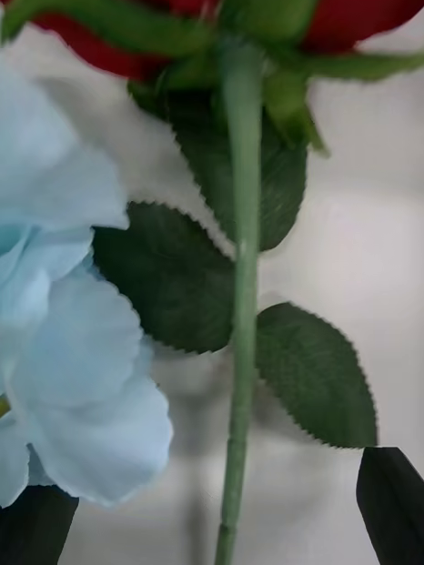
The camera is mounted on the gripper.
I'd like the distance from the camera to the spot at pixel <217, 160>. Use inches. 3.5in.
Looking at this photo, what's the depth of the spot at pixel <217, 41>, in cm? 6.6cm.
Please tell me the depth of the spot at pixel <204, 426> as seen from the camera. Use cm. 11.0cm.
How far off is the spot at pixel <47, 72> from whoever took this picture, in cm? 9.6cm.
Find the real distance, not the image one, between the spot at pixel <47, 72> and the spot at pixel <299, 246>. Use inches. 3.4in.
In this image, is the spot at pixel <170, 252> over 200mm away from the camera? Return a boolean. False
